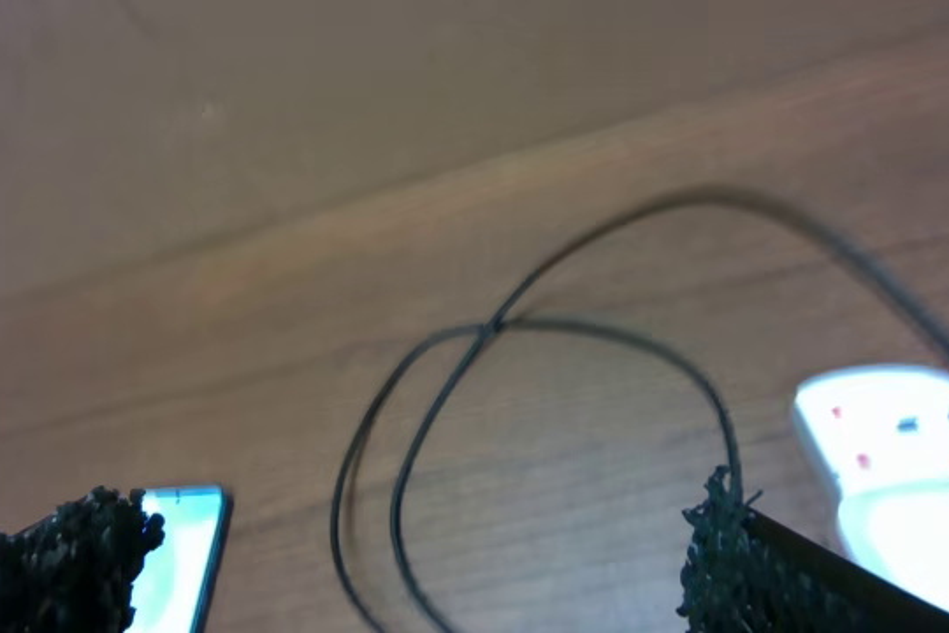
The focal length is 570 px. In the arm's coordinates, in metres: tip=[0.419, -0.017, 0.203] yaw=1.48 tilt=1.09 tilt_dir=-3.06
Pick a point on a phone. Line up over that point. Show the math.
Phone: pixel (171, 595)
Where the gripper would land: below the image
Gap right in the image ≈ -0.221 m
Gap up in the image ≈ 0.033 m
Image right, in the arm's axes = (cos(yaw), sin(yaw)) = (cos(1.48), sin(1.48)) = (0.091, 0.996)
Image up, in the arm's axes = (-sin(yaw), cos(yaw)) = (-0.996, 0.091)
Move = gap right × image right + gap up × image up = -0.221 × (0.091, 0.996) + 0.033 × (-0.996, 0.091) = (-0.053, -0.217) m
Goal = tip + move = (0.419, -0.017) + (-0.053, -0.217) = (0.366, -0.234) m
Length of the move = √((-0.053)² + (-0.217)²) = 0.223 m
Already lined up (within 0.02 m)? 0.223 ≥ 0.02, so no
